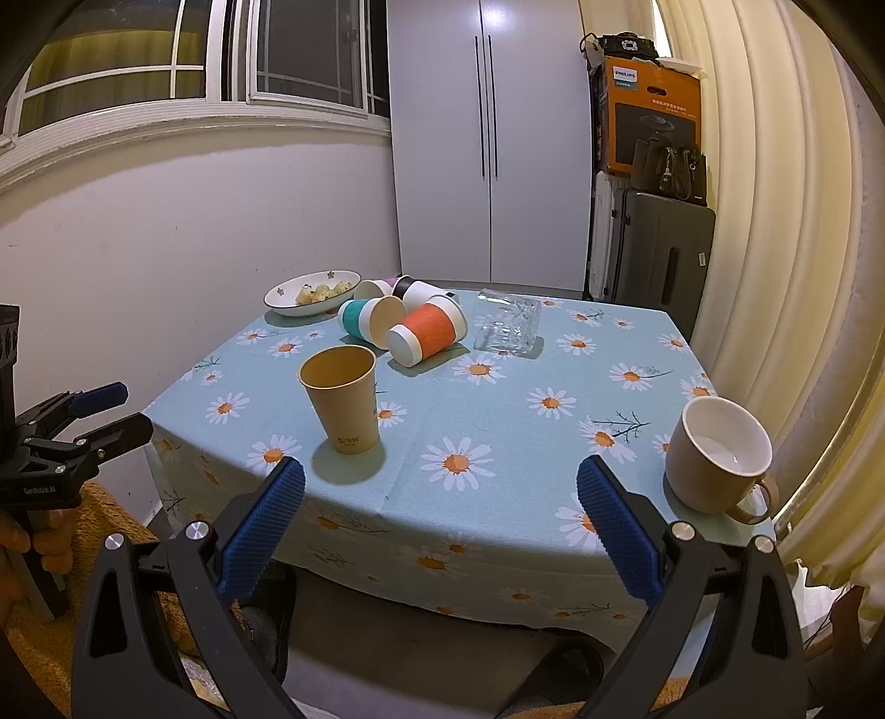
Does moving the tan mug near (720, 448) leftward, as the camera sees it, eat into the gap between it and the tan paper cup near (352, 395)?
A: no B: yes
B
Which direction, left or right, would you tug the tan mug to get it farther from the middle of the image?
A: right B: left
A
